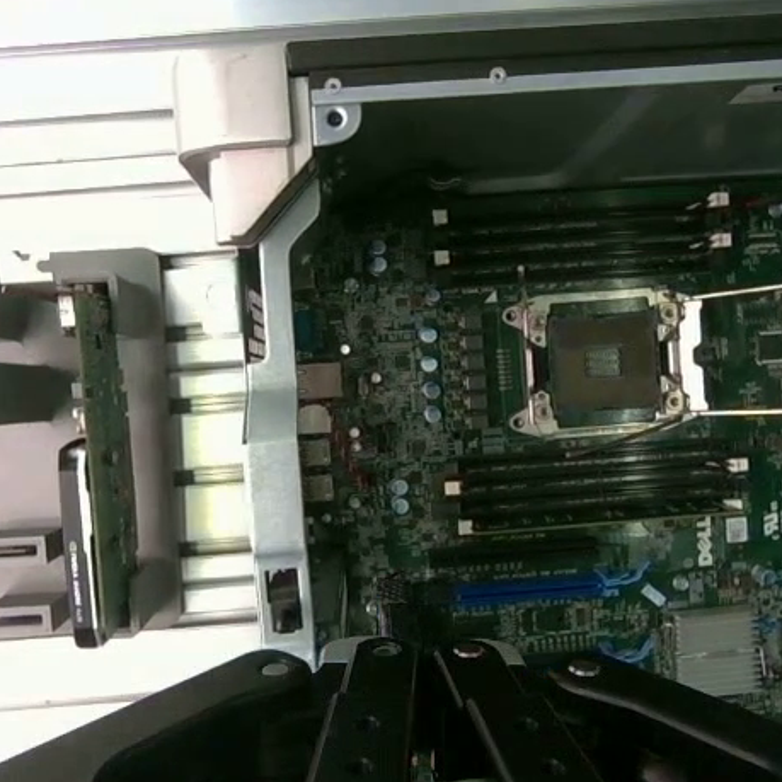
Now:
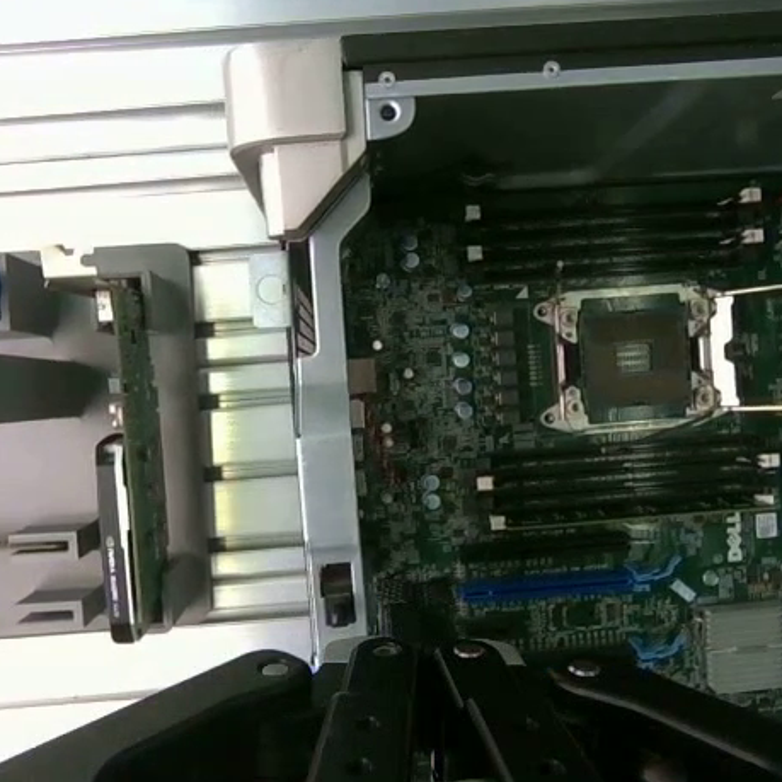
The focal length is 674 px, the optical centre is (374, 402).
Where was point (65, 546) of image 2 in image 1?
[33, 550]
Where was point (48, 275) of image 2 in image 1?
[5, 281]
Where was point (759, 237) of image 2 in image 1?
[726, 241]
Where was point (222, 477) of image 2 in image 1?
[194, 481]
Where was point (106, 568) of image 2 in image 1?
[69, 573]
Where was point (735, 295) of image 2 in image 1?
[703, 299]
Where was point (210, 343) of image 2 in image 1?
[181, 347]
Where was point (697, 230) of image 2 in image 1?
[666, 234]
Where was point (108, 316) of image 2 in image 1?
[70, 321]
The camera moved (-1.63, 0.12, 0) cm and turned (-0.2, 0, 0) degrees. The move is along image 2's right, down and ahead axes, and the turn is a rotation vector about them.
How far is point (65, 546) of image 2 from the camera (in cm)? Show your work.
Match in image 1: (33, 550)
Lens distortion: small
With the camera's turn undone = (33, 550) rotated by (0.2, 0, 0) degrees = (33, 548)
Disparity in x = 33 − 65 = -32 px
Pixels from centre = 33 − 374 = -341 px
Depth = (focal length × move right − pixels from centre × move ahead) / disparity = (674 × (-1.63) − (-341) × 0) / (-32) = (-1098.62 − 0) / (-32) = -1098.62 / (-32) = 34.3 cm
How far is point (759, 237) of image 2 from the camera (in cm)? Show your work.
Match in image 1: (726, 241)
Lens distortion: small
With the camera's turn undone = (726, 241) rotated by (0.2, 0, 0) degrees = (726, 239)
Disparity in x = 726 − 759 = -33 px
Pixels from centre = 726 − 374 = 352 px
Depth = (focal length × move right − pixels from centre × move ahead) / disparity = (674 × (-1.63) − 352 × 0) / (-33) = (-1098.62 − 0) / (-33) = -1098.62 / (-33) = 33.3 cm
